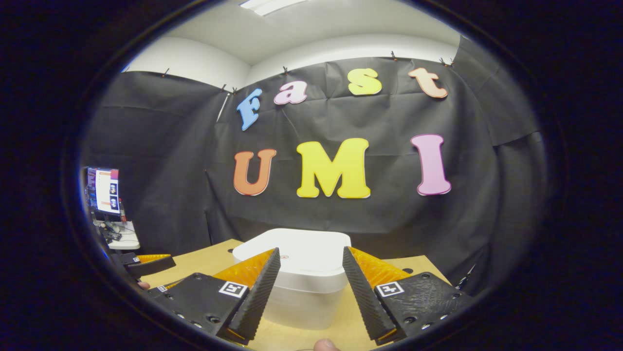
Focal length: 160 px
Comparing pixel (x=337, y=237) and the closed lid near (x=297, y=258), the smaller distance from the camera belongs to the closed lid near (x=297, y=258).
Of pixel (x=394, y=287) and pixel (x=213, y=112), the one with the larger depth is pixel (x=213, y=112).
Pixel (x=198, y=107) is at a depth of 91 cm.
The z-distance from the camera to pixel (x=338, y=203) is 70 cm.
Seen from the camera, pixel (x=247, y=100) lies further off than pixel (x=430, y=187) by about 48 cm.
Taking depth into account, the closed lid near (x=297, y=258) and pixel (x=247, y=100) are 128 cm apart.
